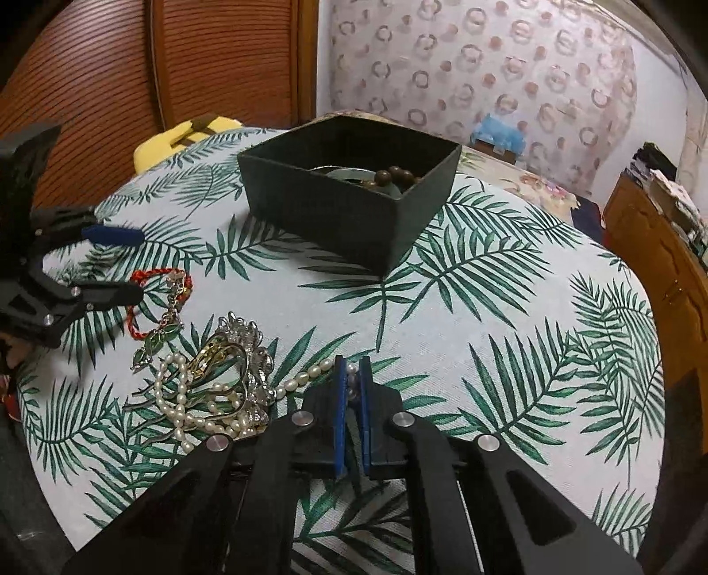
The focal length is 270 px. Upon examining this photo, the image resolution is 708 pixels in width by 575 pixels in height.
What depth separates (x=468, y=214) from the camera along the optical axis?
8.60 inches

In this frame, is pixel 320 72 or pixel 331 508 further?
pixel 320 72

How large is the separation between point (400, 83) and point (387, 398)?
2.21 m

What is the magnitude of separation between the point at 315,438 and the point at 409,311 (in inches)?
3.82

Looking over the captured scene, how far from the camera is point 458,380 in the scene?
127 mm

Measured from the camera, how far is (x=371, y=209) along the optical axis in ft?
0.44

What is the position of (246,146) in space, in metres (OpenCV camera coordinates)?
(-0.148, -0.212, 0.318)

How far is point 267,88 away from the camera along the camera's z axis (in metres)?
0.91

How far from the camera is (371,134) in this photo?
0.22m

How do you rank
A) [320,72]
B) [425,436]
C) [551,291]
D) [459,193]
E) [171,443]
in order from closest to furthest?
[425,436] < [171,443] < [551,291] < [459,193] < [320,72]

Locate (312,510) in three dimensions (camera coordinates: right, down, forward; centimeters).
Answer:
(-1.7, 8.9, 8.8)

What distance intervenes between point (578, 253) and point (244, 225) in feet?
1.02

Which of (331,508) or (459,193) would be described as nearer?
(331,508)

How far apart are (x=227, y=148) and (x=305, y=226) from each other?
0.26m

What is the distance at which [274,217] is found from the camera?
0.627 ft

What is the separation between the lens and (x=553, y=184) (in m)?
0.98

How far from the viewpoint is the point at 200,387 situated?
119 mm
